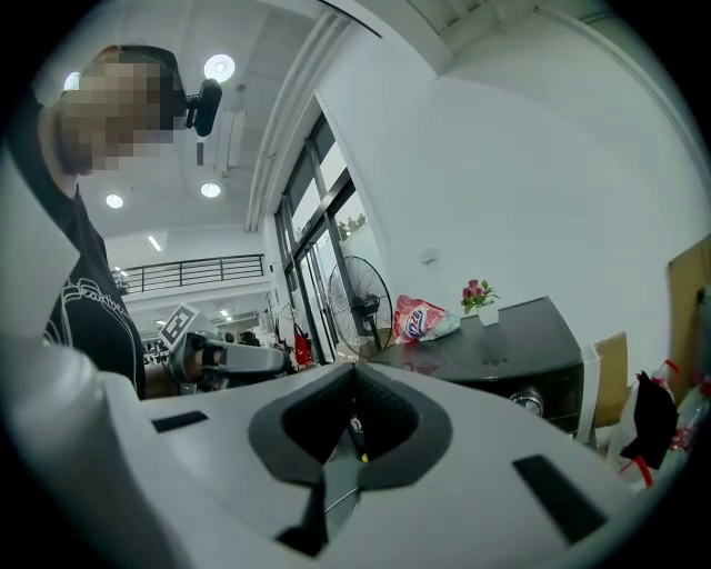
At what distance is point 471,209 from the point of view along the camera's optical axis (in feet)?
2.67

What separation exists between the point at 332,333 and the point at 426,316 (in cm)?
242.7

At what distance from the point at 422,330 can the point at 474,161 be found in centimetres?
100.8

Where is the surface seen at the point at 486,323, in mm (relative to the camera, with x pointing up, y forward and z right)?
(-137, 460, 433)

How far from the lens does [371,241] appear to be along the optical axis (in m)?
1.92

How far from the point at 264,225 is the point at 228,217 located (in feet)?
4.43

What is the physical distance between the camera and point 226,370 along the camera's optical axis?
148mm

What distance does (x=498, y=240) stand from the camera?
73.1 centimetres

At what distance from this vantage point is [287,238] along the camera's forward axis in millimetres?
4156

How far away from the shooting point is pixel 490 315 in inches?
17.59

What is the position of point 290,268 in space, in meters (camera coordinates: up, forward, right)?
(0.351, 4.109, -1.626)

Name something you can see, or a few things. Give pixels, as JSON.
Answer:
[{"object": "dial", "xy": [527, 401]}]

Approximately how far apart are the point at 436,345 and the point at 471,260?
0.65 m

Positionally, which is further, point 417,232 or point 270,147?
point 270,147

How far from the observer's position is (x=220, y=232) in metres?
4.44

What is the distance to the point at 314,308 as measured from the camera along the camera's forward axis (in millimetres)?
3236

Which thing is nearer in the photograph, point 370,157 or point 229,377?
point 229,377

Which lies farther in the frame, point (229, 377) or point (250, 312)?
point (250, 312)
